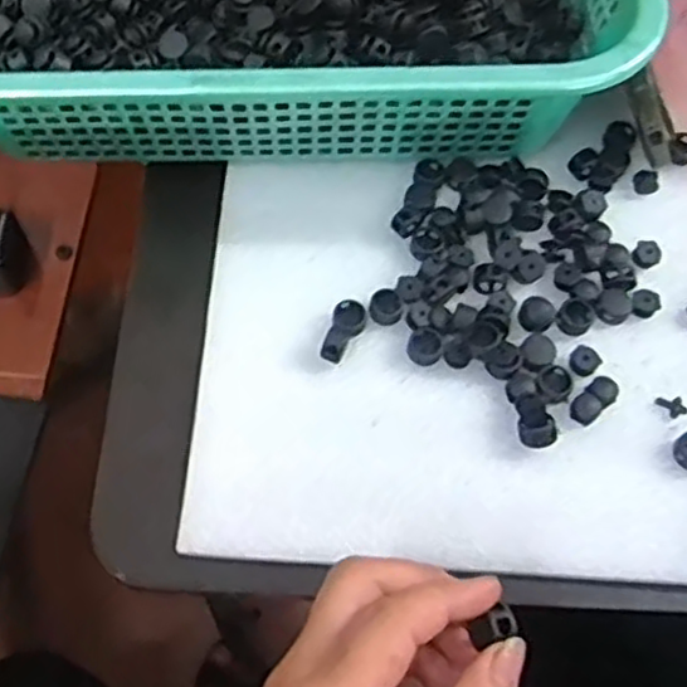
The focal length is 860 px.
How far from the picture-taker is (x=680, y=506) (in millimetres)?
410

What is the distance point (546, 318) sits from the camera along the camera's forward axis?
43.7 centimetres

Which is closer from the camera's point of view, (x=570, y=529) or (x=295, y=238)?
(x=570, y=529)

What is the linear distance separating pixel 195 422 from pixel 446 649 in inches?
6.11

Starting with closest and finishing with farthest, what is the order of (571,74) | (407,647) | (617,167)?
(407,647) → (571,74) → (617,167)

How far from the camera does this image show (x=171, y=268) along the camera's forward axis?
1.469ft

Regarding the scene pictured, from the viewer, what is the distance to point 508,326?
17.23 inches

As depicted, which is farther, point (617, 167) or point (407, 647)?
point (617, 167)

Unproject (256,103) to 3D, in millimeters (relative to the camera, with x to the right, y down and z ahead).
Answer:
(-43, -117, 406)

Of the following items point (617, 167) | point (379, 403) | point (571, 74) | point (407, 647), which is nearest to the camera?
point (407, 647)

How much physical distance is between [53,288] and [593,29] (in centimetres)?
45.5

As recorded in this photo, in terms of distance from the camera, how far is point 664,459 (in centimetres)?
41.8

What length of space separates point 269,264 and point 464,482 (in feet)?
0.490

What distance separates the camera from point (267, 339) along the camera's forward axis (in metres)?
0.432

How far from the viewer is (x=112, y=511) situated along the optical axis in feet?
1.310

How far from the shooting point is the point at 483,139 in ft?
1.483

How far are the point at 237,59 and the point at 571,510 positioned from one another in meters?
0.284

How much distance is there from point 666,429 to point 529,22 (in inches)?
8.90

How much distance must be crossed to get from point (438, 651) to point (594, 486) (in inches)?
5.07

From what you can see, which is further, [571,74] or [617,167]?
[617,167]

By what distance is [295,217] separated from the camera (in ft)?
1.530

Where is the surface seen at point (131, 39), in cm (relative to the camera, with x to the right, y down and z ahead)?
(-12.0, -17.2, 46.4)

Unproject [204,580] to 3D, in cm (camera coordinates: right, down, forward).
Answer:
(-6.3, 10.5, 39.4)
